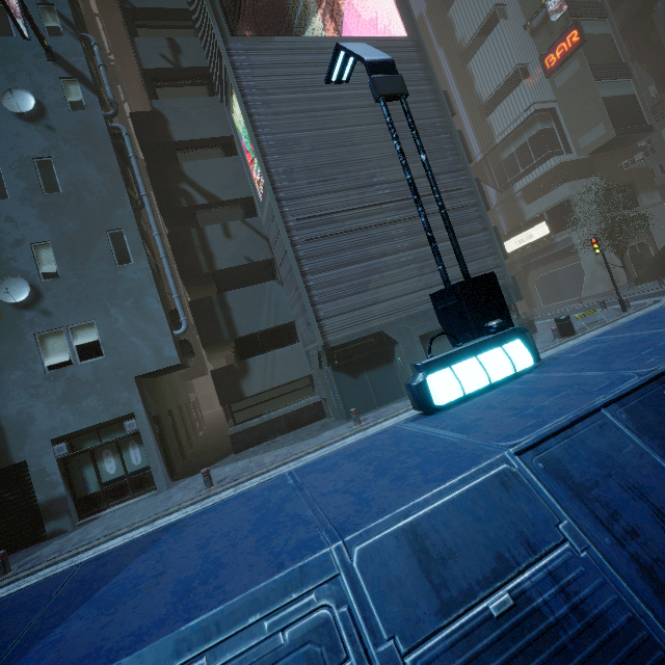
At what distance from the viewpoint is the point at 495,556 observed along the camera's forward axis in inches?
52.9

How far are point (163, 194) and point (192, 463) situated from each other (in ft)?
37.7

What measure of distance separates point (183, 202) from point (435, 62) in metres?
39.0

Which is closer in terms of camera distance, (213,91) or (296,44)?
(296,44)

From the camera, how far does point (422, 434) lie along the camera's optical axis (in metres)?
2.30

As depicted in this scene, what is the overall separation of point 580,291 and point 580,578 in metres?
37.1

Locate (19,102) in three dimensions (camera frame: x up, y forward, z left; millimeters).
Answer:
(7993, 11547, 10879)

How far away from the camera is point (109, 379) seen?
440 inches

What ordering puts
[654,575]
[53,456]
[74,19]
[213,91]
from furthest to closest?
1. [213,91]
2. [74,19]
3. [53,456]
4. [654,575]

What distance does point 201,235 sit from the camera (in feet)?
46.6

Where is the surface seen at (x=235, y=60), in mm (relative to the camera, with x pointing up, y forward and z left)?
(10279, 12578, 3675)

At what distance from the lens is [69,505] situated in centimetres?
1037

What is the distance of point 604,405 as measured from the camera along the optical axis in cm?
186

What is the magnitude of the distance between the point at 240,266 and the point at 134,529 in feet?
33.2

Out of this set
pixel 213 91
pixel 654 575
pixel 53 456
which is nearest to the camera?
pixel 654 575

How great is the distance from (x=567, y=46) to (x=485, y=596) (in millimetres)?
42193

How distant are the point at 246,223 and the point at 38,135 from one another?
7488 millimetres

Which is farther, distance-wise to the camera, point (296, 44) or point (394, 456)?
point (296, 44)

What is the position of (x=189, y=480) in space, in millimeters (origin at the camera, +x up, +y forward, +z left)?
(-5149, 11562, 4968)

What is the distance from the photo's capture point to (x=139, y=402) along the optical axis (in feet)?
37.1

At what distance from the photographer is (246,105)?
12.4 metres

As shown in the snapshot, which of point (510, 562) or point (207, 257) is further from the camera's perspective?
point (207, 257)

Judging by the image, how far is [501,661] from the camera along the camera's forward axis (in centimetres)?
113
